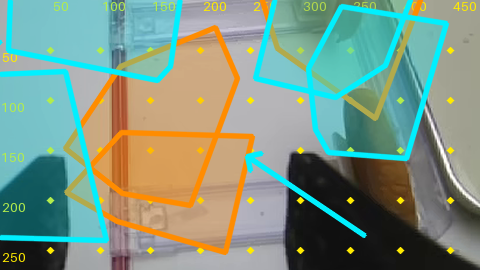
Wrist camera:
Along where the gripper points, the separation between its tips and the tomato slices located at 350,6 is 23.3 cm.
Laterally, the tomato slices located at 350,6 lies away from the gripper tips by 10.9 cm right.
